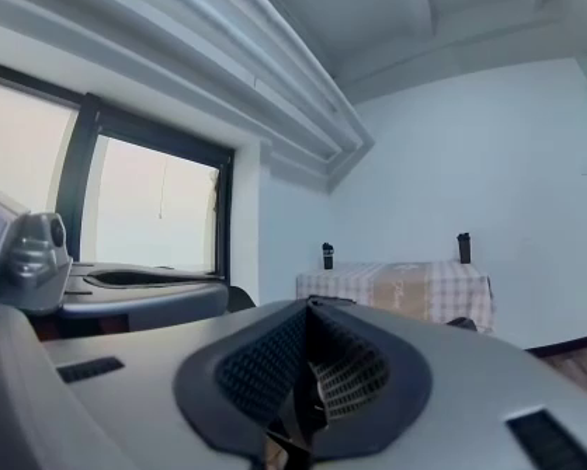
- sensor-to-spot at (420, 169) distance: 1.7 meters
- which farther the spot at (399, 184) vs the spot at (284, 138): the spot at (399, 184)
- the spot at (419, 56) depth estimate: 1.5 meters
